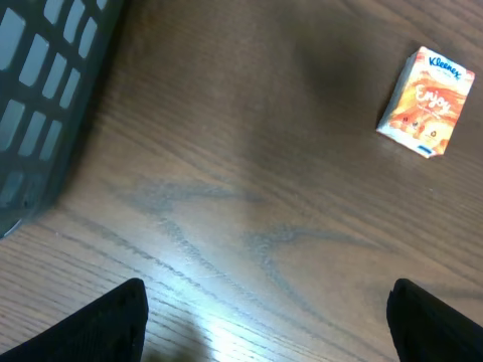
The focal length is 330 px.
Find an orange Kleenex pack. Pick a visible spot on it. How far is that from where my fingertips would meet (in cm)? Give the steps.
Where the fingertips would meet: pixel (262, 297), depth: about 9.5 cm
Orange Kleenex pack: pixel (428, 103), depth: about 25.0 cm
Ahead = object depth - fingertip depth = 25.0 - 9.5 = 15.5 cm
Right of the fingertips: about 12.5 cm
Down from the fingertips: about -9.4 cm
Straight-line distance = sqrt(ahead^2 + right^2 + down^2) = sqrt(15.5^2 + 12.5^2 + (-9.4)^2) = 22.0 cm
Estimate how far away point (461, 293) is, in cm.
27.0
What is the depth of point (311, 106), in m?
0.275
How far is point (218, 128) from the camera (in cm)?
26.8
